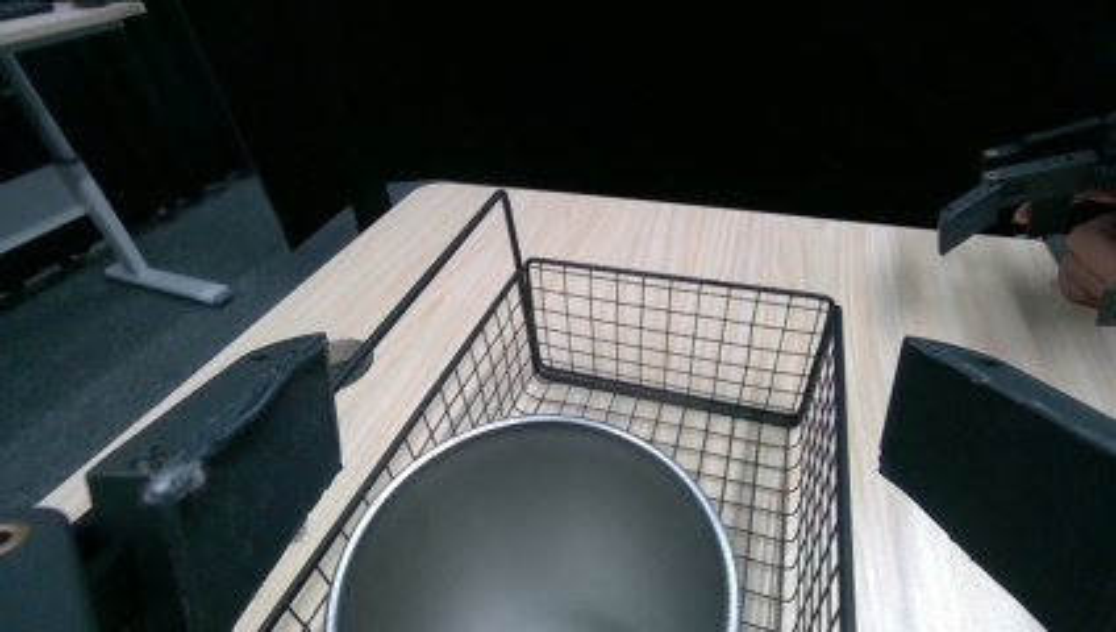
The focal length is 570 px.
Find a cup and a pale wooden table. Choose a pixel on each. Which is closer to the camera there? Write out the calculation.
Cup: at (532, 535), depth: about 16.5 cm
Pale wooden table: at (735, 243), depth: about 42.8 cm
Compare the depths: 16.5 < 42.8
Closer to the camera: cup
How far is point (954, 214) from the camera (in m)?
0.303
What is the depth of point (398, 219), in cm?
50.6
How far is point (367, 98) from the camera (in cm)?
148.0
